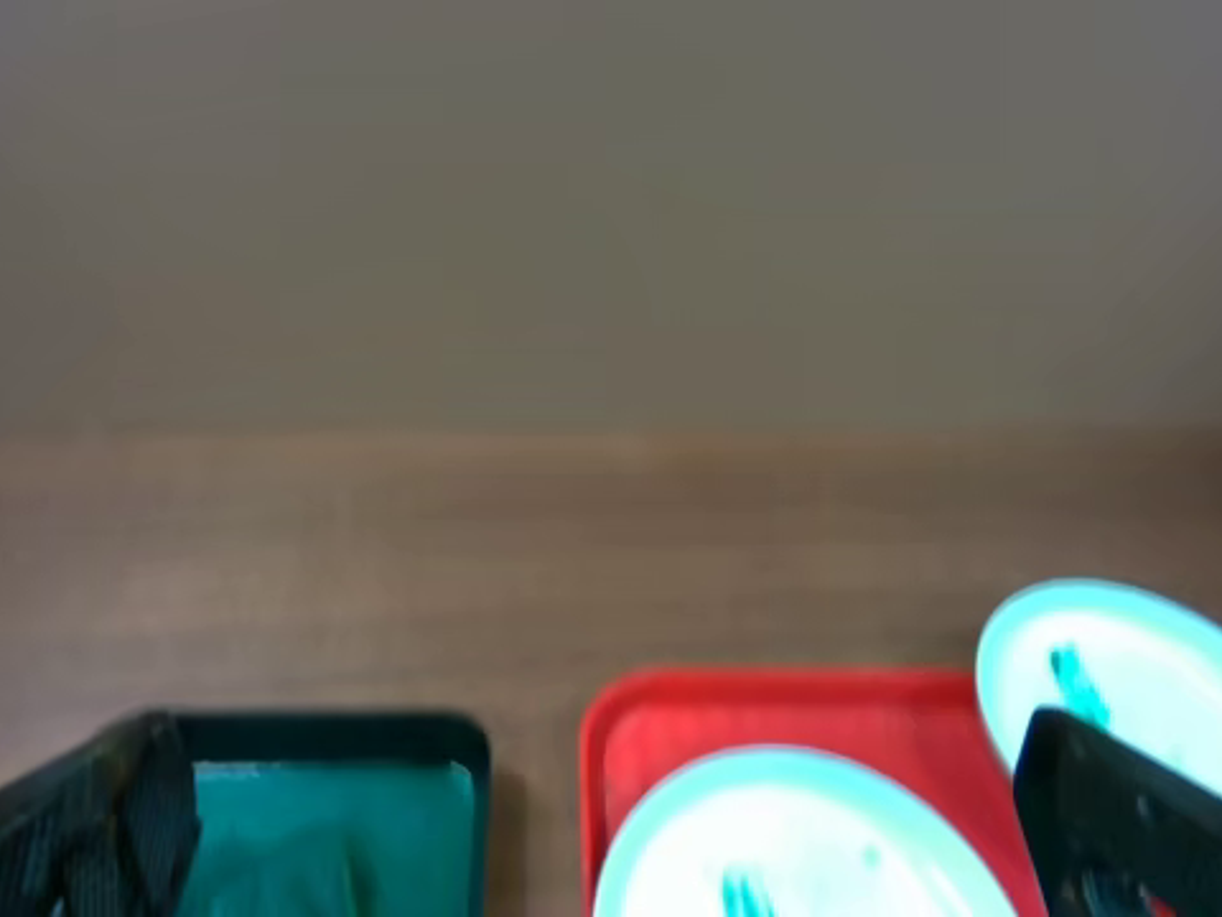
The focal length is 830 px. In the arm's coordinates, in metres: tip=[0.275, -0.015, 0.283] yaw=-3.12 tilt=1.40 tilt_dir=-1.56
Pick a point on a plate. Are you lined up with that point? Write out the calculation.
Plate: pixel (772, 831)
Where the gripper would land, going straight down: below the picture
Error right in the picture: about 0.096 m
Error up in the picture: about 0.158 m
Picture right, in the arm's axes = (cos(yaw), sin(yaw)) = (cos(-3.12), sin(-3.12)) = (-1.000, -0.022)
Picture up, in the arm's axes = (-sin(yaw), cos(yaw)) = (0.022, -1.000)
Move = error right * picture right + error up * picture up = 0.096 * (-1.000, -0.022) + 0.158 * (0.022, -1.000) = (-0.093, -0.160) m
Goal = tip + move = (0.275, -0.015) + (-0.093, -0.160) = (0.182, -0.175) m
Length of the move = sqrt((-0.093)^2 + (-0.160)^2) = 0.185 m
Lined up (within 0.02 m)? 0.185 >= 0.02, so no
